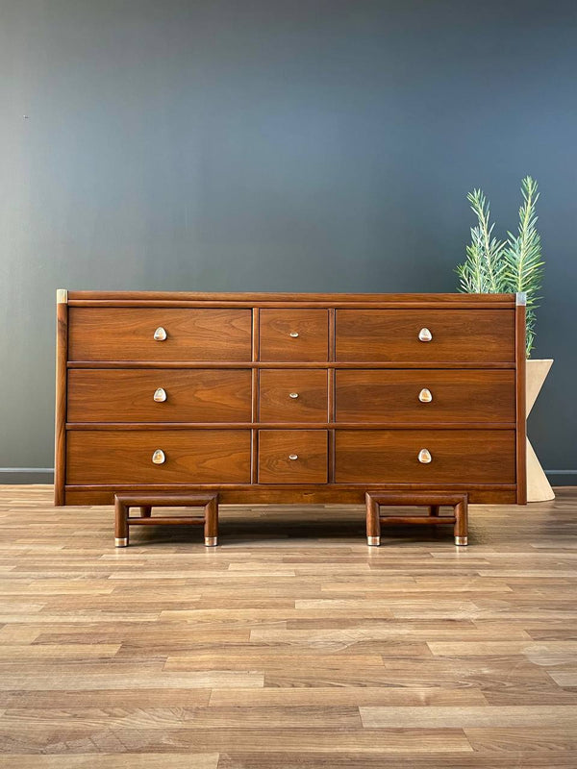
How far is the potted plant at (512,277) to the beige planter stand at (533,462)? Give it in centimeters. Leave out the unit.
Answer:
73.4
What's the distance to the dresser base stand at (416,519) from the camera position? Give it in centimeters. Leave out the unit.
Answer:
288.8
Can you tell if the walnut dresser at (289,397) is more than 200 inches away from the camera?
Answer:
nope
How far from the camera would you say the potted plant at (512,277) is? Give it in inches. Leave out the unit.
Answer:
144.7
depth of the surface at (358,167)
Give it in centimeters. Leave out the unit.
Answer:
403.0
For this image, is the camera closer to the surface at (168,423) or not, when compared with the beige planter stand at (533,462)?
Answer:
yep
